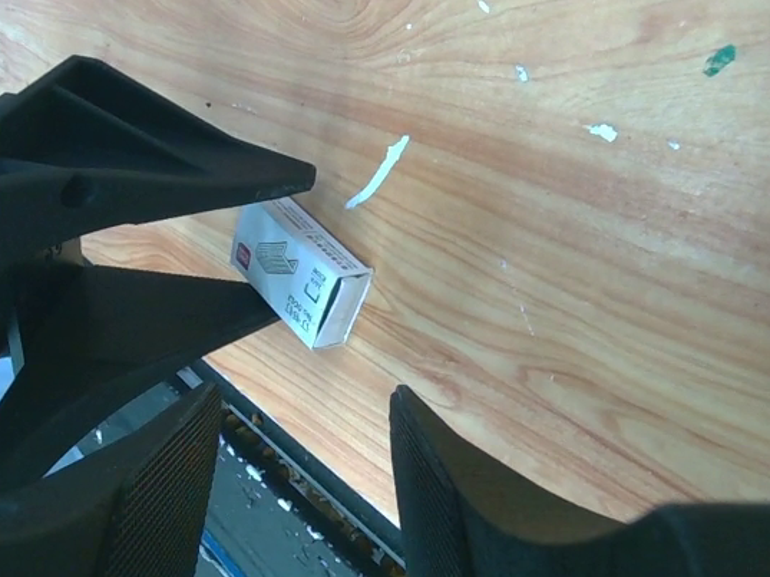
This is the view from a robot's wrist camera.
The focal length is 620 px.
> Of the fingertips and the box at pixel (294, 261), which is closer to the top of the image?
The box at pixel (294, 261)
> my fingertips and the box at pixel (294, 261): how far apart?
Roughly 2.6 inches
